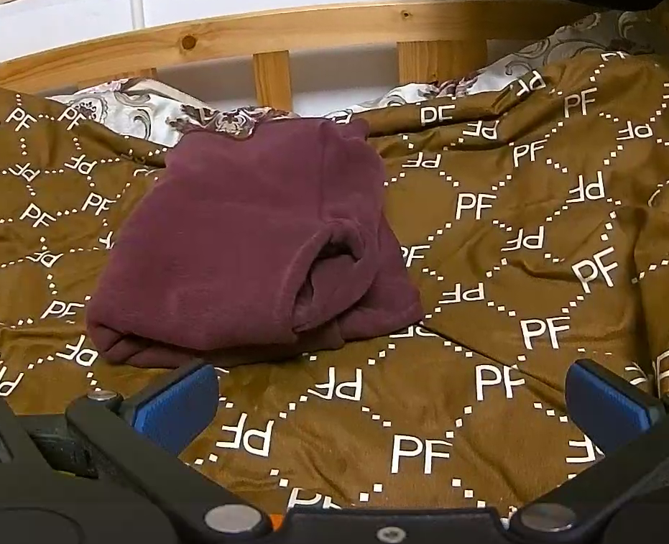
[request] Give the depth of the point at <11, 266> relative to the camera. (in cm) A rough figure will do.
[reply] About 44 centimetres.
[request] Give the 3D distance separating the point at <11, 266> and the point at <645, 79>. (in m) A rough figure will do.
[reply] Looks like 0.61 metres.
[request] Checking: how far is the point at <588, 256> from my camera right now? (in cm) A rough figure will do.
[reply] I'd say 35 centimetres.
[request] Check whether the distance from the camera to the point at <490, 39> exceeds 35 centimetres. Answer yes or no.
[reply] Yes
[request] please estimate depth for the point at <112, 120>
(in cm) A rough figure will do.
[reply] Close to 63 centimetres.
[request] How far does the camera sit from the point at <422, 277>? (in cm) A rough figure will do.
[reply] About 42 centimetres from the camera.
